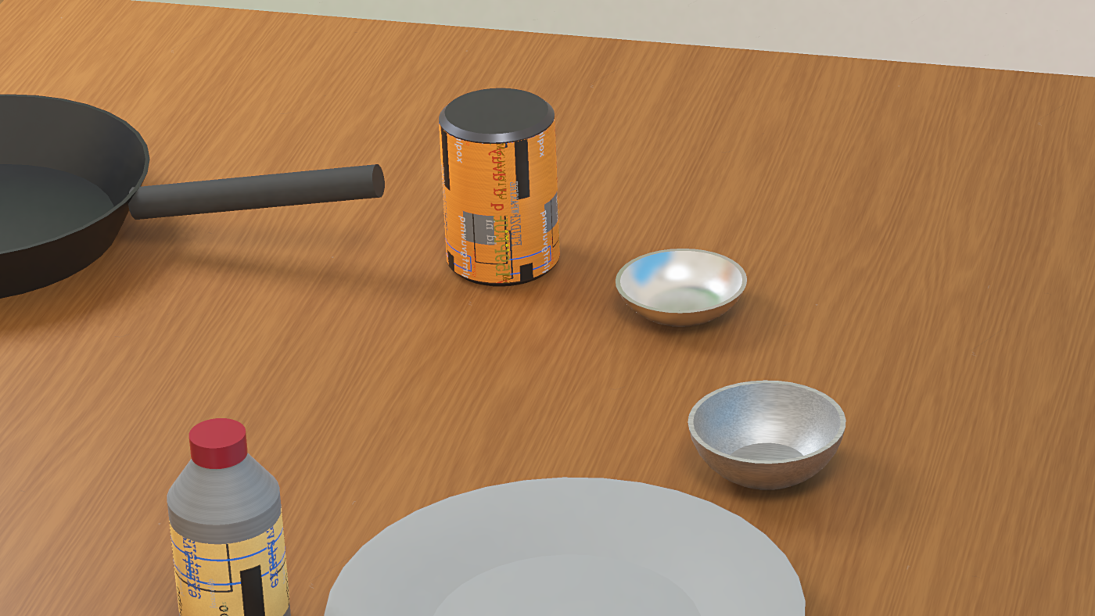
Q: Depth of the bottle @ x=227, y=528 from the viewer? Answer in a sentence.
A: The distance from the camera to the bottle @ x=227, y=528 is 1.69 m.
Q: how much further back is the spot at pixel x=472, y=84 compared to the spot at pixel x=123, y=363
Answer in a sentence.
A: The difference in camera distance, the spot at pixel x=472, y=84 minus the spot at pixel x=123, y=363, is 0.33 m.
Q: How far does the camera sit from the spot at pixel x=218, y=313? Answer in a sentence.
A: From the viewpoint of this photo, the spot at pixel x=218, y=313 is 2.06 m away.
